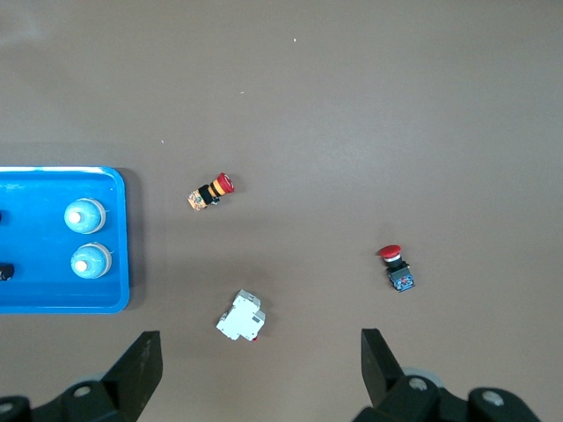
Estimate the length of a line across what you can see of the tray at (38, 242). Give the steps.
Actual span ≈ 26.0 cm
Edges: (64, 167), (64, 313)
Span in pixels = 313 − 167 = 146 px
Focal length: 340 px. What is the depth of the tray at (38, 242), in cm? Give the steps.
Depth = focal length × actual span ÷ span in pixels = 340 × 26.0 ÷ 146 = 60.5 cm
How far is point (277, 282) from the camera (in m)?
0.632
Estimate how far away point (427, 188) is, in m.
0.613
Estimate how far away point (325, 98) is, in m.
0.599
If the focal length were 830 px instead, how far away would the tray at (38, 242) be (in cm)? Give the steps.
Depth = focal length × actual span ÷ span in pixels = 830 × 26.0 ÷ 146 = 147.8 cm
